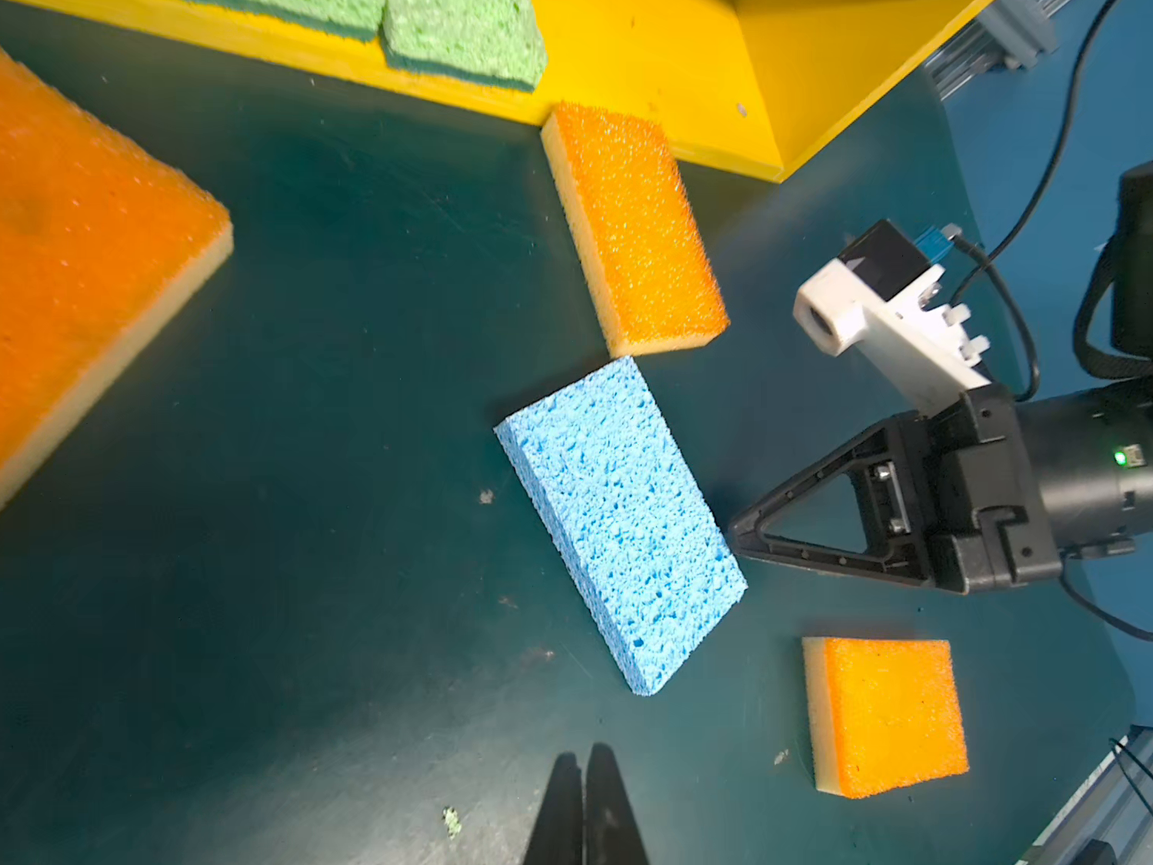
What size is the light blue sponge near (591, 449) along its longest edge, in m? Answer: 0.12
If you measured from the camera, would the light blue sponge near (591, 449) or the yellow board near (751, 55) be closer? Answer: light blue sponge
Need depth of the orange sponge near (38, 244) from the camera. I need it in m. Answer: 0.13
what is distance of the green sponge near (458, 13) to the camera
I need it in m. Answer: 0.21
